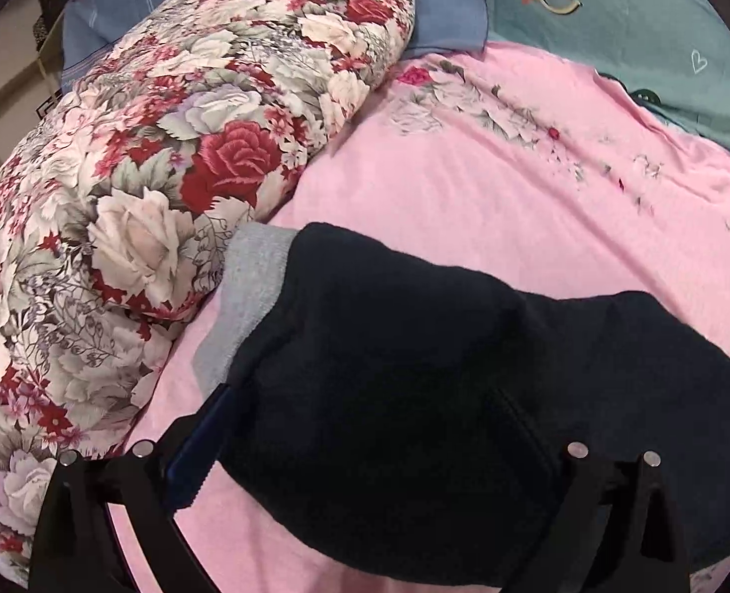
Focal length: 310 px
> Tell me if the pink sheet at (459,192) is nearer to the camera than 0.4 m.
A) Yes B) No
A
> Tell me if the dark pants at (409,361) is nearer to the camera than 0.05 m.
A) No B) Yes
A
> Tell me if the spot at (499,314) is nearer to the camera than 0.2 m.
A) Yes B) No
A
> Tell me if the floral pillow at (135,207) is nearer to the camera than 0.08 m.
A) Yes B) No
B
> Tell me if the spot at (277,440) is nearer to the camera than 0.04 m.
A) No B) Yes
A
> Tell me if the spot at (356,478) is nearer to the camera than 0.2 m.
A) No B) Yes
B
